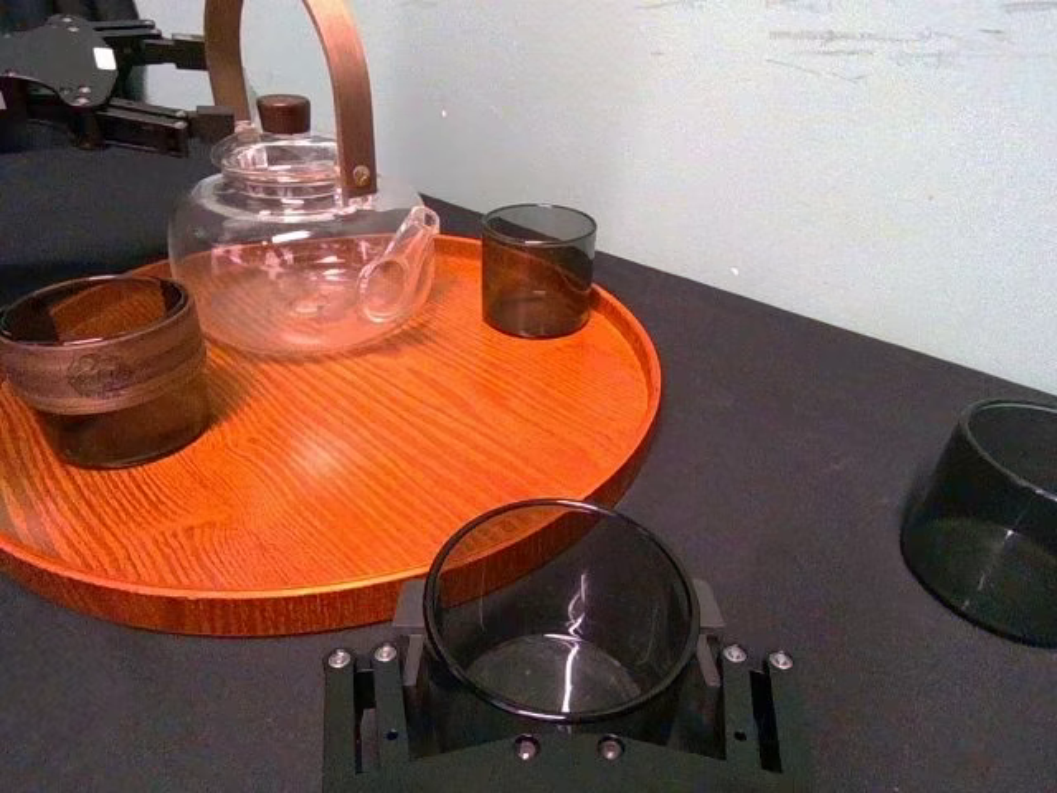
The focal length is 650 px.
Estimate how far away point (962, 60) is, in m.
0.34
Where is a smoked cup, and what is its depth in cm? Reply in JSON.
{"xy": [539, 270], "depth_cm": 35.8}
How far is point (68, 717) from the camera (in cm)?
18.4
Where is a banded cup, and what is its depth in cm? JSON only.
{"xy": [101, 367], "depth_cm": 23.7}
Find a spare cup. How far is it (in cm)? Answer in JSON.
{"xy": [988, 512], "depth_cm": 21.2}
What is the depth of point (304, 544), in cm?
23.9
